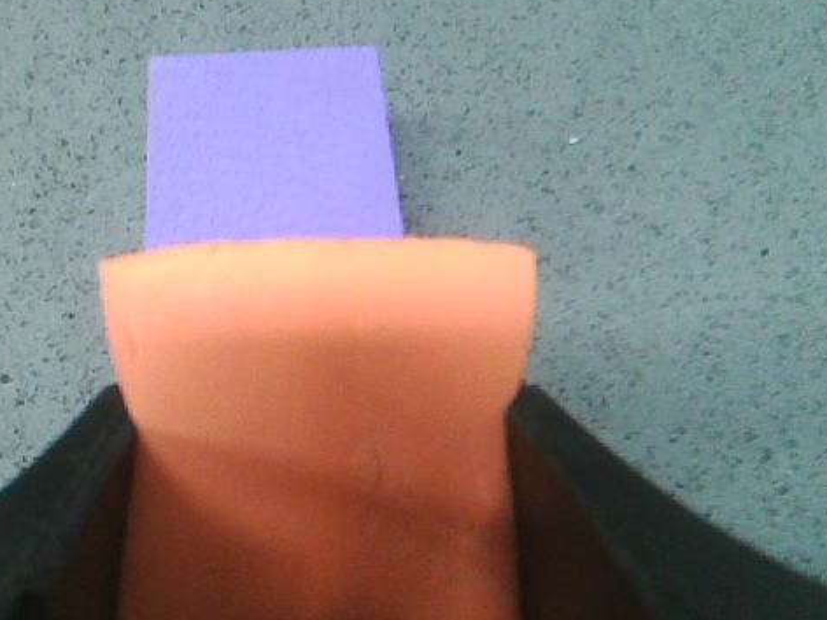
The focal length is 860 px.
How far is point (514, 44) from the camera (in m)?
0.31
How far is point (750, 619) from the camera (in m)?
0.07
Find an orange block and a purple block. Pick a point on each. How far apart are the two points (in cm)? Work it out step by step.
Orange block: pixel (321, 387), depth ≈ 10.6 cm
Purple block: pixel (270, 144), depth ≈ 21.2 cm
Gap in the image plane ≈ 4.4 cm
Depth gap = 21.2 − 10.6 = 10.6 cm
Distance = √(gap in the image plane² + depth gap²) = √(4.4² + 10.6²) = 11.5 cm
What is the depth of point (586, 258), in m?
0.26
